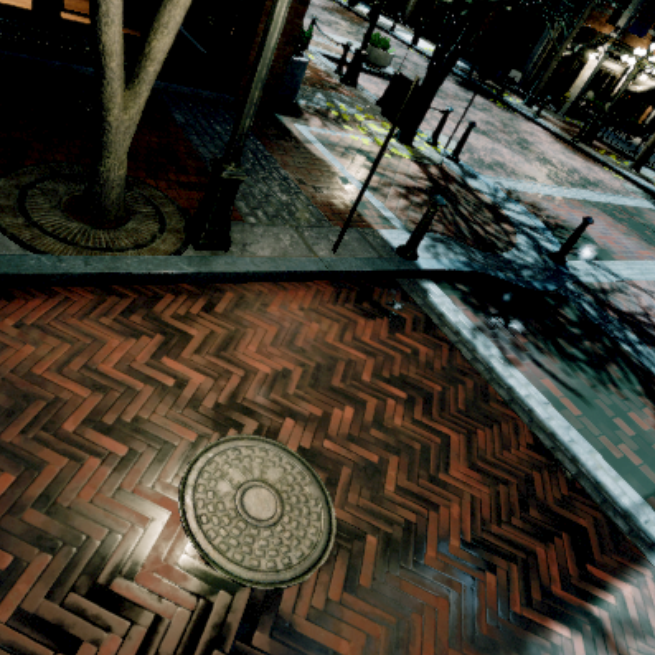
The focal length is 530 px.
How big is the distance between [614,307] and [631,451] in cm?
364

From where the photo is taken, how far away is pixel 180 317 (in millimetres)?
4464

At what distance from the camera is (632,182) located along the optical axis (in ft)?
59.4

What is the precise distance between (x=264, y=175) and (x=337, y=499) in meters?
4.68

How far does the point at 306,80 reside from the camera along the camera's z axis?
1202 cm

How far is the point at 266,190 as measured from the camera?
263 inches

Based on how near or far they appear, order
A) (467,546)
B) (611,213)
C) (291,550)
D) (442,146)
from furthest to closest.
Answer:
1. (611,213)
2. (442,146)
3. (467,546)
4. (291,550)

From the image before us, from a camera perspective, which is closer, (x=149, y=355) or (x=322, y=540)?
(x=322, y=540)

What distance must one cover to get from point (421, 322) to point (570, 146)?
16.9 metres

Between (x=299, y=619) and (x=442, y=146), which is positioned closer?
(x=299, y=619)

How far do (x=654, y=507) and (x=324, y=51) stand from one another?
14503 millimetres

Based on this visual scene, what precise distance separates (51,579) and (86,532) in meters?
0.29

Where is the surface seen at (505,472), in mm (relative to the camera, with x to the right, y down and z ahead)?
(1478, 1206, 4691)

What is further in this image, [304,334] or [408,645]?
[304,334]

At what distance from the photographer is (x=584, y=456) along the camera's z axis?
5319mm

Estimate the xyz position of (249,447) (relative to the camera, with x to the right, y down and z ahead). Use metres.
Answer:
(-0.56, 0.84, 3.75)

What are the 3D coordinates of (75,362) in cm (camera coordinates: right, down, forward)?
(-182, 24, 367)

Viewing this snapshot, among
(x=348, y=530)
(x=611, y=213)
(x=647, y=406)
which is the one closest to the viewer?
(x=348, y=530)

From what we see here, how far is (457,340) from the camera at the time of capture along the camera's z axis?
5997mm

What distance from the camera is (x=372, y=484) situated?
13.1 ft

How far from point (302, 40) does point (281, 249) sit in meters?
5.65

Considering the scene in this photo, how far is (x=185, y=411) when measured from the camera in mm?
3763

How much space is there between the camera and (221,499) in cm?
337
